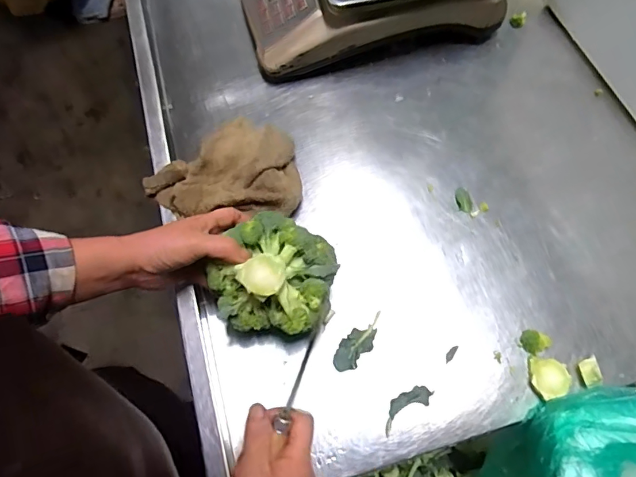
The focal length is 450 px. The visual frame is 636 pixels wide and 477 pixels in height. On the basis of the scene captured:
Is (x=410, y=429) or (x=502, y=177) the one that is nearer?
(x=410, y=429)

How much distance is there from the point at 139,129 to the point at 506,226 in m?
1.315

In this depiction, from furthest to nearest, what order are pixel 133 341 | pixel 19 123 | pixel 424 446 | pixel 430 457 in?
1. pixel 19 123
2. pixel 133 341
3. pixel 430 457
4. pixel 424 446

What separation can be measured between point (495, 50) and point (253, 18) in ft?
1.152

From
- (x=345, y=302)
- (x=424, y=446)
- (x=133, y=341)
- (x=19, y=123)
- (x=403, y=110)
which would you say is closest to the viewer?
(x=424, y=446)

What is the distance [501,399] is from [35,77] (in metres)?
1.694

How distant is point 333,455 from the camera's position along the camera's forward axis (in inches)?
18.54

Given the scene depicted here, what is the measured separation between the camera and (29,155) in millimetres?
1541

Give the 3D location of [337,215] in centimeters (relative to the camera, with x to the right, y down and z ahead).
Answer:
(2.4, -2.9, 56.2)

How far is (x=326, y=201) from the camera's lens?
56.8cm

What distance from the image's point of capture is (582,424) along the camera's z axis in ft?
1.343

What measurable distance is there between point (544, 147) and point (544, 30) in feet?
0.689

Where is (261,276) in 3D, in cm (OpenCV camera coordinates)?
(-5.2, 3.5, 42.2)

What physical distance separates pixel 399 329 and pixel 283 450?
19.7 centimetres

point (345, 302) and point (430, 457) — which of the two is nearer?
point (345, 302)

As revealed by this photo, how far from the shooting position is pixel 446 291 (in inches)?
20.39

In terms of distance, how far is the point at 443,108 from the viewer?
2.010ft

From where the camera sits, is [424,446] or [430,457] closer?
[424,446]

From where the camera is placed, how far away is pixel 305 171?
0.583 metres

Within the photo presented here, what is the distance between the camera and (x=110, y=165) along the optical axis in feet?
5.236

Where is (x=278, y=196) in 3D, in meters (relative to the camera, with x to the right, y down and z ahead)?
(-0.045, -0.048, 0.520)

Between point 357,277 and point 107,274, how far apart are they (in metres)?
0.263

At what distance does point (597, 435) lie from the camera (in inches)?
15.81
